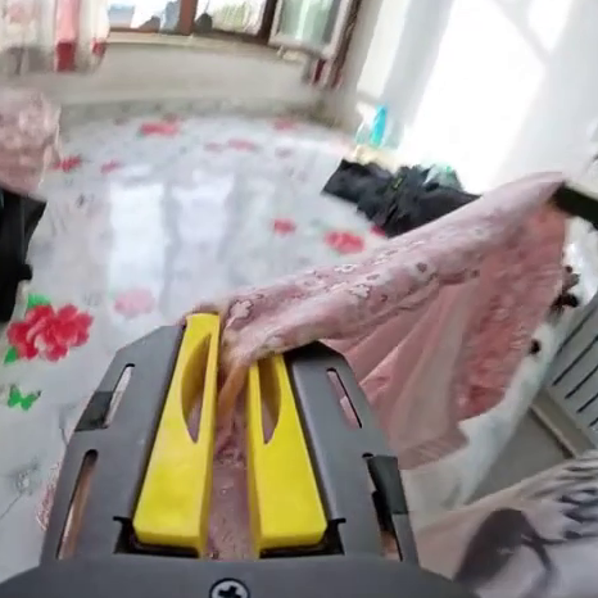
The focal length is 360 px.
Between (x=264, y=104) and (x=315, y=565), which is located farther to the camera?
(x=264, y=104)

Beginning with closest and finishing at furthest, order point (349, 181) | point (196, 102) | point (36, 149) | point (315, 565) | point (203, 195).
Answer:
1. point (315, 565)
2. point (36, 149)
3. point (203, 195)
4. point (349, 181)
5. point (196, 102)

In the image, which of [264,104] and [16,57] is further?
[264,104]

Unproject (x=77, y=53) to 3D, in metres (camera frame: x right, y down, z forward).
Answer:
(-0.994, -1.199, 1.275)

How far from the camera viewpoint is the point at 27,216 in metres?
0.65

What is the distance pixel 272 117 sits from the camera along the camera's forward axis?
2096 mm

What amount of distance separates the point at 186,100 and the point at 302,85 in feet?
2.82

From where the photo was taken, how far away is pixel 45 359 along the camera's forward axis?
1.635 ft

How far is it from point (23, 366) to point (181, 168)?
915mm

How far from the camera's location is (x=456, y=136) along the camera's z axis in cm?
193.0

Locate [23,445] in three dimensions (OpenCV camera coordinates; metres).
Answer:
(-0.387, 0.210, 0.388)

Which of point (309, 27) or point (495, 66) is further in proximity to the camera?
point (309, 27)

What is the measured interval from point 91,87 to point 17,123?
137.9 cm

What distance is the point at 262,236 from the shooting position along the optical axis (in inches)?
37.79

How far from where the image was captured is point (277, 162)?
1.46 metres

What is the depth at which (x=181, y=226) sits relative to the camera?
901mm

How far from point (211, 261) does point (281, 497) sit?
0.79 metres

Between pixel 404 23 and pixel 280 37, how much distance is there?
82.8 cm

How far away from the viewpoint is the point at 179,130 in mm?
1522

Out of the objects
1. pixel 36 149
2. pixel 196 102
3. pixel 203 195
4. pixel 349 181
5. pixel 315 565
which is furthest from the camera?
pixel 196 102

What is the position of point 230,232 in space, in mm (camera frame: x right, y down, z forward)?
(-179, -177, 936)

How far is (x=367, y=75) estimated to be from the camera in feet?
7.22

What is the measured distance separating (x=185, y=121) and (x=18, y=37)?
3.087ft
